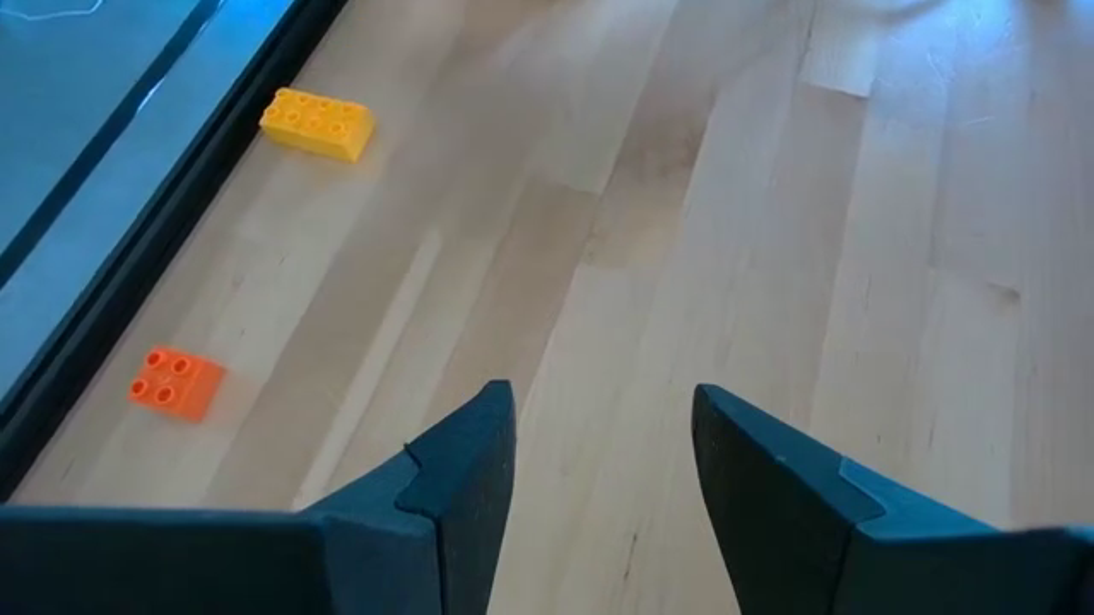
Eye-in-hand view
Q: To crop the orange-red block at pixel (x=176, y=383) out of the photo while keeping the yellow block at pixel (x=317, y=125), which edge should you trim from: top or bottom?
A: bottom
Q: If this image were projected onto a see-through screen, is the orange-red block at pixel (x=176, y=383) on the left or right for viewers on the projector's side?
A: left
